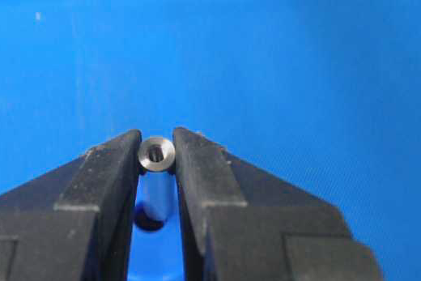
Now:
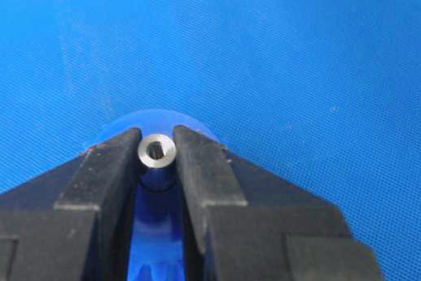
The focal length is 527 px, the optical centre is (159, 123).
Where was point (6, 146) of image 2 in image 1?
[19, 174]
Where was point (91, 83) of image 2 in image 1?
[100, 124]
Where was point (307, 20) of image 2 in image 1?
[299, 89]
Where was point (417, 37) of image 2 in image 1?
[393, 118]
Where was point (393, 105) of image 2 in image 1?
[363, 179]
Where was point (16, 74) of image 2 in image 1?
[35, 107]
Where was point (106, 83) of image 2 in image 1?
[114, 125]
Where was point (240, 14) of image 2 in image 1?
[241, 75]
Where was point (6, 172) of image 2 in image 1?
hidden
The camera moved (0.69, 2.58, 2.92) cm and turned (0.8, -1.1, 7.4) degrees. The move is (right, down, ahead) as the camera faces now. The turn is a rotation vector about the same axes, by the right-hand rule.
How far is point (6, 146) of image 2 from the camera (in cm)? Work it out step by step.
Same point in image 1: (19, 174)
Lens distortion: small
Corrected for the turn = (19, 174) rotated by (-0.8, 1.1, -7.4) degrees = (38, 198)
Parallax in y = 198 - 146 = 52 px
Pixels from centre = 198 - 123 = 75 px
Depth = (focal length * move down - pixels from centre * move ahead) / parallax = (527 * 2.58 - 75 * 2.92) / 52 = (1359.66 - 219) / 52 = 1140.66 / 52 = 21.9 cm
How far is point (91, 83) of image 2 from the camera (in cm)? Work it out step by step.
Same point in image 1: (100, 124)
Lens distortion: small
Corrected for the turn = (100, 124) rotated by (-0.8, 1.1, -7.4) degrees = (111, 138)
Parallax in y = 138 - 83 = 55 px
Pixels from centre = 138 - 123 = 15 px
Depth = (focal length * move down - pixels from centre * move ahead) / parallax = (527 * 2.58 - 15 * 2.92) / 55 = (1359.66 - 43.8) / 55 = 1315.86 / 55 = 23.9 cm
